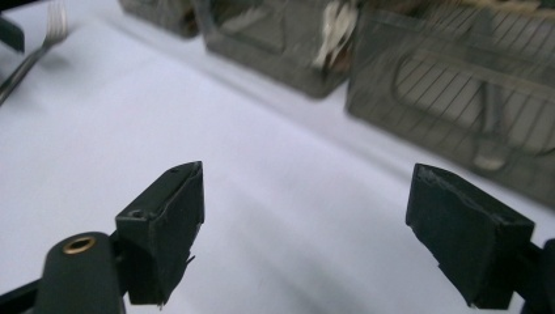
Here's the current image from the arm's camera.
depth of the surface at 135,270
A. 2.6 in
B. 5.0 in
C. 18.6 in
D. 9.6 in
A.
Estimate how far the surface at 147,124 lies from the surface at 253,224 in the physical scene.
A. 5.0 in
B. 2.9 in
A.
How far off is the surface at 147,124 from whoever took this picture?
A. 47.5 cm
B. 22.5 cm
B.
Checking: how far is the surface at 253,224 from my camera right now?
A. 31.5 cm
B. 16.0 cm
B.
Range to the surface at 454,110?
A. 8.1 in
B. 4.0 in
A.
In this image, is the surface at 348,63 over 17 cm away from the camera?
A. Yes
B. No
A.
